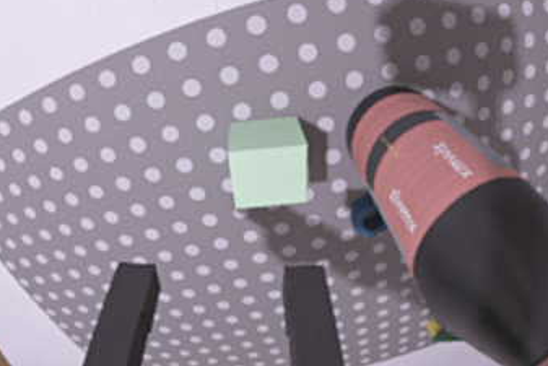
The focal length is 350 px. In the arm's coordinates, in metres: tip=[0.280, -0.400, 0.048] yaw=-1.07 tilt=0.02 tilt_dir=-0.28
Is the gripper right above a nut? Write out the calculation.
Nut: pixel (369, 223)
Where the gripper would land: (228, 157)
Error right in the picture ~ 0.097 m
Error up in the picture ~ -0.048 m
Picture right, in the arm's axes = (cos(yaw), sin(yaw)) = (cos(-1.07), sin(-1.07)) = (0.480, -0.877)
Picture up, in the arm's axes = (-sin(yaw), cos(yaw)) = (0.877, 0.480)
Move = error right * picture right + error up * picture up = 0.097 * (0.480, -0.877) + (-0.048) * (0.877, 0.480) = (0.004, -0.108) m
Target = tip + move = (0.280, -0.400) + (0.004, -0.108) = (0.284, -0.508) m
Distance to move = sqrt(0.004**2 + (-0.108)**2) = 0.108 m
Lined up (within 0.02 m)? 0.108 >= 0.02, so no
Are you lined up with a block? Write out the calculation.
Block: pixel (267, 161)
Where the gripper would land: (228, 157)
Error right in the picture ~ 0.021 m
Error up in the picture ~ 0.019 m
Picture right, in the arm's axes = (cos(yaw), sin(yaw)) = (cos(-1.07), sin(-1.07)) = (0.480, -0.877)
Picture up, in the arm's axes = (-sin(yaw), cos(yaw)) = (0.877, 0.480)
Move = error right * picture right + error up * picture up = 0.021 * (0.480, -0.877) + 0.019 * (0.877, 0.480) = (0.027, -0.009) m
Target = tip + move = (0.280, -0.400) + (0.027, -0.009) = (0.307, -0.409) m
Distance to move = sqrt(0.027**2 + (-0.009)**2) = 0.028 m
Lined up (within 0.02 m)? 0.028 >= 0.02, so no
